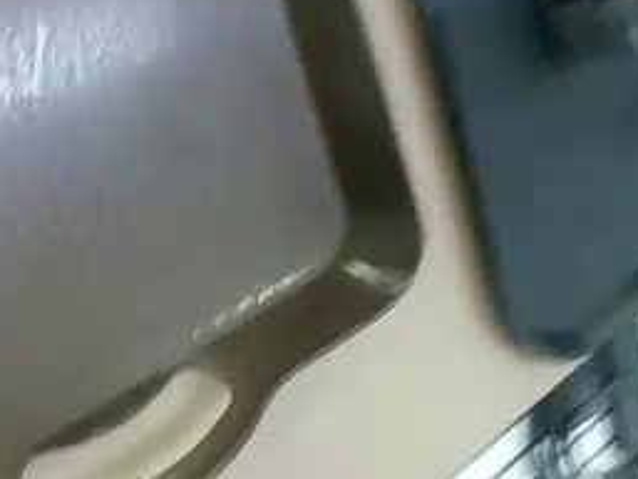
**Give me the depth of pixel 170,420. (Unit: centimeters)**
32.1

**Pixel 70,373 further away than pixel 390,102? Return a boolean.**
false

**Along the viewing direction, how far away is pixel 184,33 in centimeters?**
31.8

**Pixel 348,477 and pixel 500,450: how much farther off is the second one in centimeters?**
27.6

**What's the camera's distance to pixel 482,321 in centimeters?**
42.4

